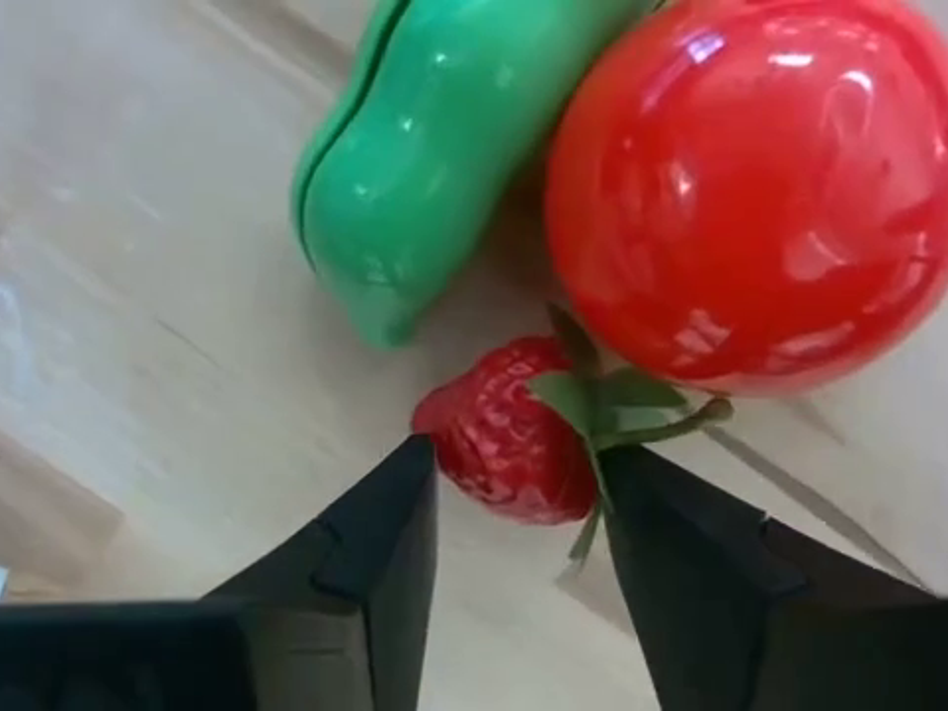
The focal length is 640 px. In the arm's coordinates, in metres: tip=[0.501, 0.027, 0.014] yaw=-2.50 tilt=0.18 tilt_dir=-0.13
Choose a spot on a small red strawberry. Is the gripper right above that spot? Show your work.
Small red strawberry: at (508, 453)
Going straight down, the gripper lands at: (540, 466)
Offset right in the image ≈ -0.005 m
Offset up in the image ≈ 0.003 m
Image right, in the arm's axes = (cos(yaw), sin(yaw)) = (cos(-2.50), sin(-2.50)) = (-0.801, -0.598)
Image up, in the arm's axes = (-sin(yaw), cos(yaw)) = (0.598, -0.801)
Move = offset right × image right + offset up × image up = -0.005 × (-0.801, -0.598) + 0.003 × (0.598, -0.801) = (0.006, 0.001) m
Target = tip + move = (0.501, 0.027) + (0.006, 0.001) = (0.507, 0.028) m
Distance to move = √(0.006² + 0.001²) = 0.006 m
Lined up (within 0.02 m)? 0.006 < 0.02, so yes
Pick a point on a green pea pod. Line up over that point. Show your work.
Green pea pod: at (437, 147)
Going straight down, the gripper lands at: (540, 466)
Offset right in the image ≈ -0.015 m
Offset up in the image ≈ 0.051 m
Image right, in the arm's axes = (cos(yaw), sin(yaw)) = (cos(-2.50), sin(-2.50)) = (-0.801, -0.598)
Image up, in the arm's axes = (-sin(yaw), cos(yaw)) = (0.598, -0.801)
Move = offset right × image right + offset up × image up = -0.015 × (-0.801, -0.598) + 0.051 × (0.598, -0.801) = (0.043, -0.032) m
Target = tip + move = (0.501, 0.027) + (0.043, -0.032) = (0.544, -0.005) m
Distance to move = √(0.043² + (-0.032)²) = 0.054 m
Already lined up (within 0.02 m)? 0.054 ≥ 0.02, so no
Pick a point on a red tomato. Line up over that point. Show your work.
Red tomato: at (755, 188)
Going straight down, the gripper lands at: (540, 466)
Offset right in the image ≈ 0.025 m
Offset up in the image ≈ 0.045 m
Image right, in the arm's axes = (cos(yaw), sin(yaw)) = (cos(-2.50), sin(-2.50)) = (-0.801, -0.598)
Image up, in the arm's axes = (-sin(yaw), cos(yaw)) = (0.598, -0.801)
Move = offset right × image right + offset up × image up = 0.025 × (-0.801, -0.598) + 0.045 × (0.598, -0.801) = (0.007, -0.051) m
Target = tip + move = (0.501, 0.027) + (0.007, -0.051) = (0.508, -0.024) m
Distance to move = √(0.007² + (-0.051)²) = 0.051 m
Already lined up (within 0.02 m)? 0.051 ≥ 0.02, so no
